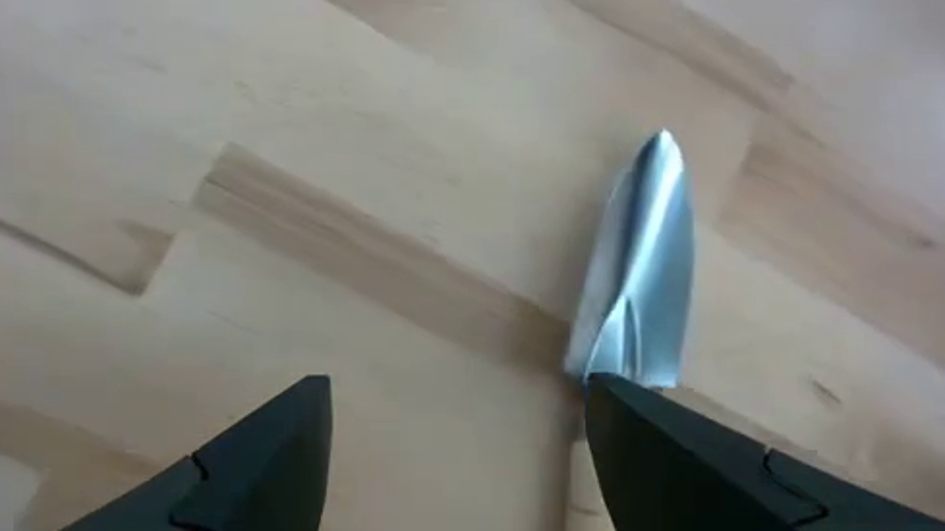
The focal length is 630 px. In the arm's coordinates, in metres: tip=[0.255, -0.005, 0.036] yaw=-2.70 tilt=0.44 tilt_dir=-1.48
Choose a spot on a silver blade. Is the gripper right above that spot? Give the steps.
Silver blade: at (646, 263)
Where the gripper would land: (419, 384)
Error right in the picture ~ 0.058 m
Error up in the picture ~ 0.031 m
Picture right, in the arm's axes = (cos(yaw), sin(yaw)) = (cos(-2.70), sin(-2.70)) = (-0.904, -0.427)
Picture up, in the arm's axes = (-sin(yaw), cos(yaw)) = (0.427, -0.904)
Move = error right * picture right + error up * picture up = 0.058 * (-0.904, -0.427) + 0.031 * (0.427, -0.904) = (-0.039, -0.053) m
New position = tip + move = (0.255, -0.005) + (-0.039, -0.053) = (0.216, -0.058) m
Distance to move = sqrt((-0.039)**2 + (-0.053)**2) = 0.066 m
Lined up (within 0.02 m)? 0.066 >= 0.02, so no
